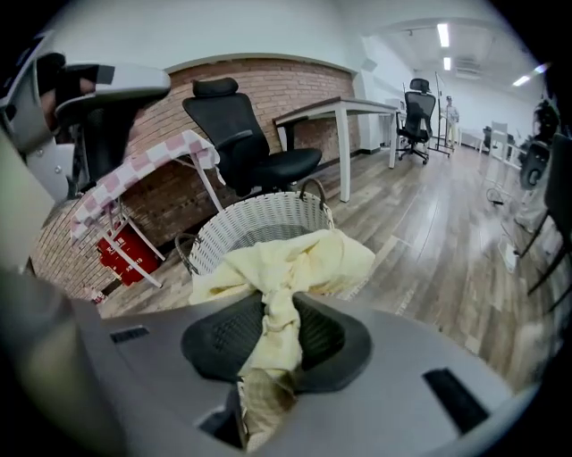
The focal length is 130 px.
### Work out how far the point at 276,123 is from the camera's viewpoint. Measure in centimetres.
110.3 cm

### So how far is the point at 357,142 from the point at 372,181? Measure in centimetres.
124.6 cm

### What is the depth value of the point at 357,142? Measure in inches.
72.4 in

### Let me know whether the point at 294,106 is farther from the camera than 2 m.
no

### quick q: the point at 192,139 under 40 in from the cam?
yes

